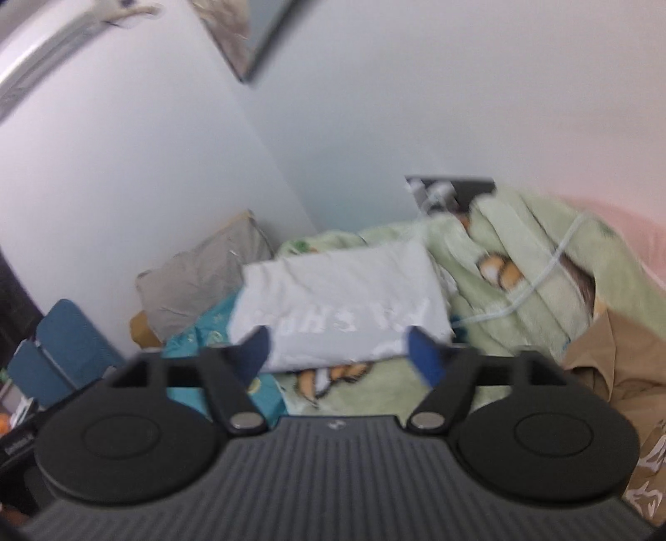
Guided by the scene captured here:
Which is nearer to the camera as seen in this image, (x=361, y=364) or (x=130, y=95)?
(x=361, y=364)

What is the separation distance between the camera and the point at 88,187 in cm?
113.0

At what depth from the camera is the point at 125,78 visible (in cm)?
107.4

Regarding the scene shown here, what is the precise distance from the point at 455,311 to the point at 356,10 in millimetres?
584

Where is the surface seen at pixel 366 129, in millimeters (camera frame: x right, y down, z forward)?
(72, -328, 736)

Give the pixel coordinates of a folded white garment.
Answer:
[346,308]

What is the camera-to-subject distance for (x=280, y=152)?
134.2 cm

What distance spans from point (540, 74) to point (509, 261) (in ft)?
0.90

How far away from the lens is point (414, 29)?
0.41 metres

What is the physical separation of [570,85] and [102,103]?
69.64 inches

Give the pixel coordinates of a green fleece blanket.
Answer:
(537, 266)

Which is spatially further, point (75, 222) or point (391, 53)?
point (75, 222)

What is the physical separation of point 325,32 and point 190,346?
1.19m

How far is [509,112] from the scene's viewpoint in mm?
395

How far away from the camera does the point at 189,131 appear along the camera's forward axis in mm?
1295

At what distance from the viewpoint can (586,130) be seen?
29.8 cm

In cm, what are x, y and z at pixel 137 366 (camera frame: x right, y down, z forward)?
(-5.8, 3.1, 7.1)

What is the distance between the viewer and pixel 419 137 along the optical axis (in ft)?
2.00
